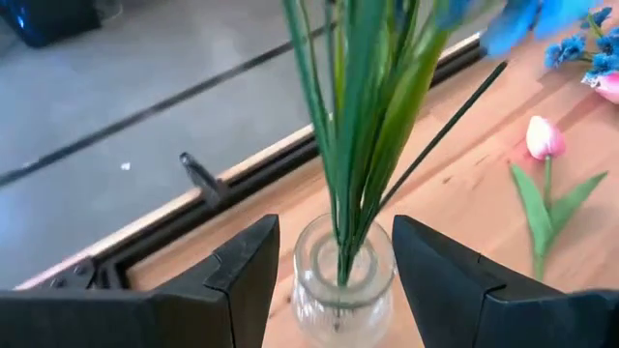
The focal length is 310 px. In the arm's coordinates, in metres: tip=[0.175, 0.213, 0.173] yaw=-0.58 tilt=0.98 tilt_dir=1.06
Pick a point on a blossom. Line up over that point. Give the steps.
Blossom: pixel (545, 136)
Where the gripper would land: (347, 330)
Error right in the picture ≈ 0.217 m
Error up in the picture ≈ 0.176 m
Picture right, in the arm's axes = (cos(yaw), sin(yaw)) = (cos(-0.58), sin(-0.58)) = (0.836, -0.548)
Picture up, in the arm's axes = (-sin(yaw), cos(yaw)) = (0.548, 0.836)
Move = error right × picture right + error up × picture up = 0.217 × (0.836, -0.548) + 0.176 × (0.548, 0.836) = (0.278, 0.028) m
Goal = tip + move = (0.175, 0.213) + (0.278, 0.028) = (0.453, 0.241) m
Length of the move = √(0.278² + 0.028²) = 0.279 m
Lined up to begin with (within 0.02 m)? 0.279 ≥ 0.02, so no
